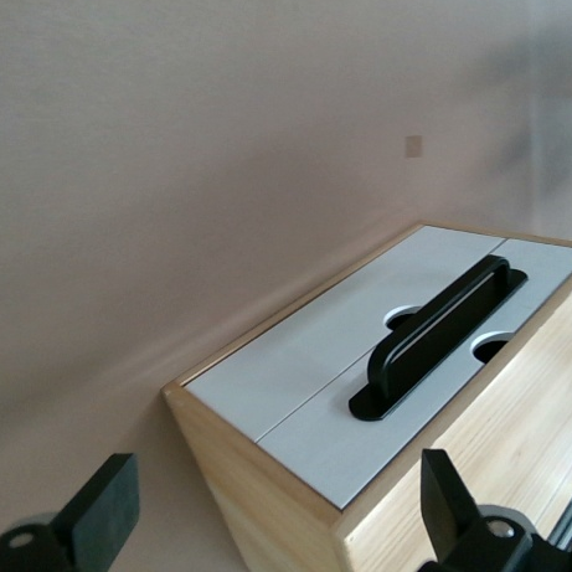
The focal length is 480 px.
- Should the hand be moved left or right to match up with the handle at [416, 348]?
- Looks like right.
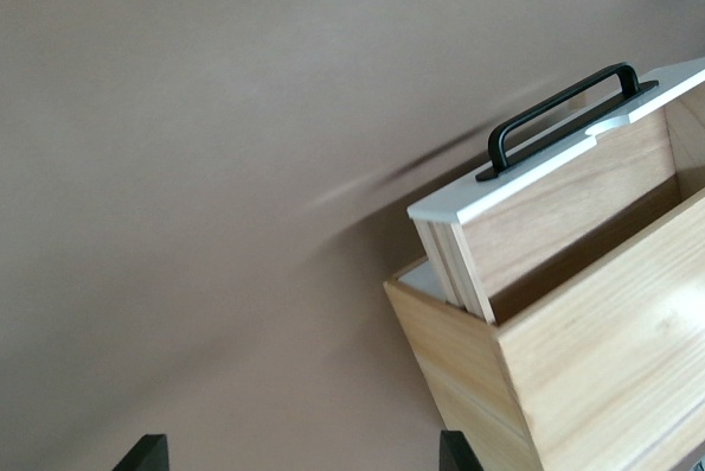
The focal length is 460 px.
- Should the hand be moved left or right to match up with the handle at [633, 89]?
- Looks like right.
